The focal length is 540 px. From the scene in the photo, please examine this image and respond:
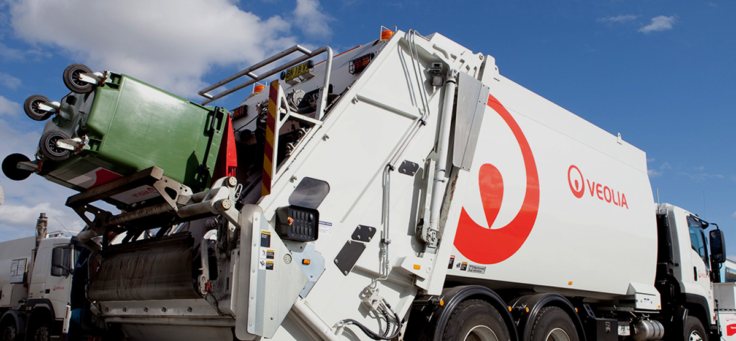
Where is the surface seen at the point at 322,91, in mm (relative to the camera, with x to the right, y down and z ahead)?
(-330, -570, 3934)

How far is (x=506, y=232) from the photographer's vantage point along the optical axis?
4957 millimetres

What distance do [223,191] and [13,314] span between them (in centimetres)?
964

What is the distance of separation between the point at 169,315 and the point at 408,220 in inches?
73.6

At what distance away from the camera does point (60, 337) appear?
9.44m

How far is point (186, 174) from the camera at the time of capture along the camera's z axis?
377 centimetres

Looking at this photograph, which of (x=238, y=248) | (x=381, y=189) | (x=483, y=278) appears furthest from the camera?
(x=483, y=278)

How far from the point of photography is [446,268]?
4344 millimetres

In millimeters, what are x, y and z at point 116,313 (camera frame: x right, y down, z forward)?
(-2004, 1135, 4332)

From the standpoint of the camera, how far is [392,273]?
4039 millimetres

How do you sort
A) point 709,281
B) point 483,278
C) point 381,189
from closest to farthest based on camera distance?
point 381,189 < point 483,278 < point 709,281

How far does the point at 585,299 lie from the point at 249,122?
4.71m

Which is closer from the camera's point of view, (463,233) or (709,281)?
(463,233)

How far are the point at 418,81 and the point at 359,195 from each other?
1209 millimetres

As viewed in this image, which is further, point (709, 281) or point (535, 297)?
point (709, 281)

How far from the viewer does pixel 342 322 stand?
3703 millimetres

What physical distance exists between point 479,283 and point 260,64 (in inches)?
113

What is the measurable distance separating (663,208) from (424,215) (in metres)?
5.40

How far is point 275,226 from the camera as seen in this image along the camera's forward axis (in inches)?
136

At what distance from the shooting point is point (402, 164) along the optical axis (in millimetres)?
4223

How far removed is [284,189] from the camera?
3527 millimetres

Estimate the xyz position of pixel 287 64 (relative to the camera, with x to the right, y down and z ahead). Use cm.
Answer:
(-72, -94, 483)

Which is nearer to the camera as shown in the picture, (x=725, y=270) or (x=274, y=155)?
(x=274, y=155)
